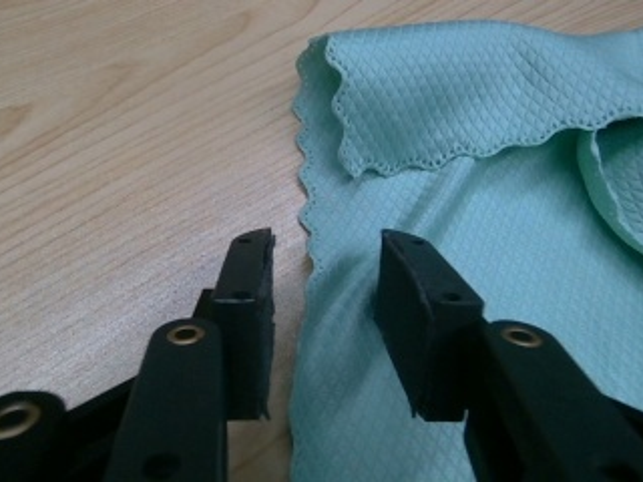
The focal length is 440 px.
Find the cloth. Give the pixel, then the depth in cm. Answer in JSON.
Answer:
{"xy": [501, 250], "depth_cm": 12.7}

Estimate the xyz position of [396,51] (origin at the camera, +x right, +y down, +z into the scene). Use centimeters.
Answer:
(2.0, -5.1, 12.0)

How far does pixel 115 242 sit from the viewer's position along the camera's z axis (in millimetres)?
112

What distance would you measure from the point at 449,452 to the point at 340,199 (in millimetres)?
69

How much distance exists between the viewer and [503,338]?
67mm

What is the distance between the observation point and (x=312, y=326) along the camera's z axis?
3.67 inches

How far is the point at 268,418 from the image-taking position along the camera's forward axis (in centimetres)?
8.8

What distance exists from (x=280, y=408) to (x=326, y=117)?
0.287ft

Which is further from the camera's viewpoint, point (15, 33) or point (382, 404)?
point (15, 33)

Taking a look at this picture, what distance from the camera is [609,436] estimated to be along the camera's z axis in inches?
1.98

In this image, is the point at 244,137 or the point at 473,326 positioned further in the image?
the point at 244,137

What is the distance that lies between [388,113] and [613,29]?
0.407 feet

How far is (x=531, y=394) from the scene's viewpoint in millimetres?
57

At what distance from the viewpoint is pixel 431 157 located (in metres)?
0.13

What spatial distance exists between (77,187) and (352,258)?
0.08m

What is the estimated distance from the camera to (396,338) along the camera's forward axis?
84mm

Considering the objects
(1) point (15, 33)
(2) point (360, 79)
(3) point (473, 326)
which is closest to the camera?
(3) point (473, 326)

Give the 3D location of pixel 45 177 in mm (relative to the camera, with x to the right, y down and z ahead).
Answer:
(-79, -18, 117)
